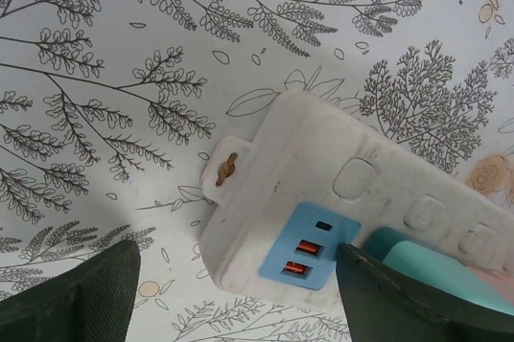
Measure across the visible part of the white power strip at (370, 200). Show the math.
Real size ≈ 12.5 cm
Opposite edges: (212, 200), (489, 200)
Size in pixels = 489 - 212 = 277 px
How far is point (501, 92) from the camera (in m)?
0.184
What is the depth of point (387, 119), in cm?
16.8
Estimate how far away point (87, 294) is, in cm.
9.9
